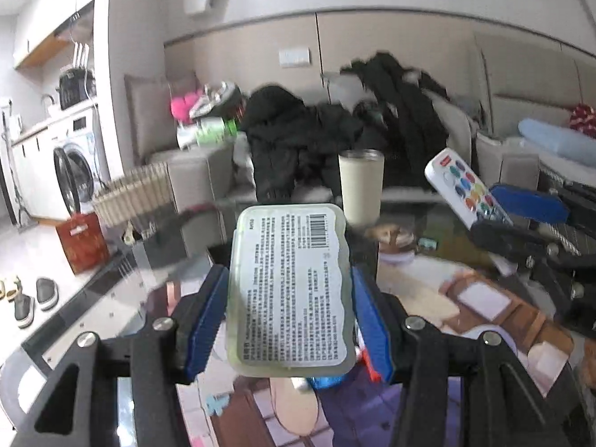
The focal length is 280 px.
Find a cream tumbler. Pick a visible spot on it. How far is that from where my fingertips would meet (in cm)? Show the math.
Where the fingertips would meet: at (288, 271), depth ≈ 13.1 cm
Cream tumbler: at (359, 166), depth ≈ 46.8 cm
Ahead = object depth − fingertip depth = 46.8 − 13.1 = 33.7 cm
Right of the fingertips ≈ 12.3 cm
Down from the fingertips ≈ -9.2 cm
Straight-line distance = √(ahead² + right² + down²) = √(33.7² + 12.3² + (-9.2)²) = 37.0 cm
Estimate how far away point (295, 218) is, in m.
0.132
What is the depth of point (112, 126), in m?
1.245
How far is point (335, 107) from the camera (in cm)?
112.6
